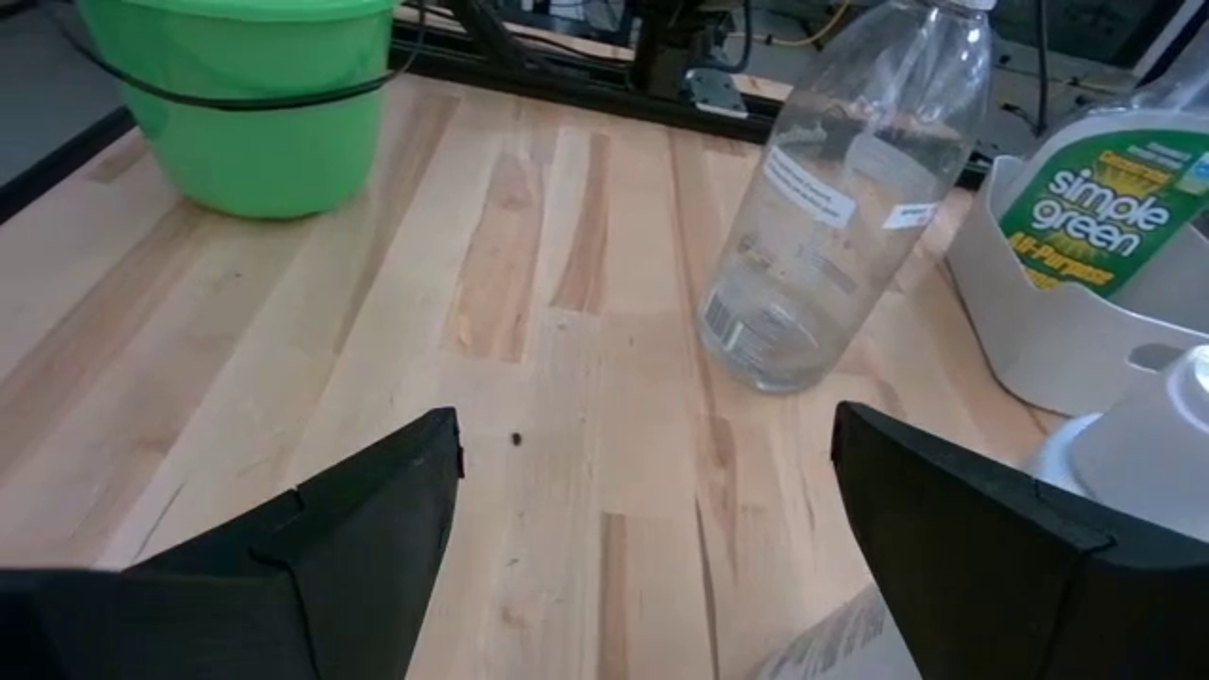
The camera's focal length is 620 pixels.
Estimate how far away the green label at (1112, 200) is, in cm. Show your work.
Physical size ≈ 8.9 cm
Edge pixels: (1062, 149), (1157, 246)
Size in the image = sqrt((1157 - 1062)^2 + (246 - 149)^2) = 136 px
Depth = focal length * physical size / size in the image = 620 * 8.9 / 136 = 40.6 cm
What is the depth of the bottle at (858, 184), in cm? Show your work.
Physical size ≈ 7.7 cm
Edge pixels: (773, 129), (924, 226)
Size in the image = sqrt((924 - 773)^2 + (226 - 129)^2) = 179 px
Depth = focal length * physical size / size in the image = 620 * 7.7 / 179 = 26.7 cm
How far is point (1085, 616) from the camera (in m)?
0.06
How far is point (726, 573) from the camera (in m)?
0.26
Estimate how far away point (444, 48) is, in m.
0.56
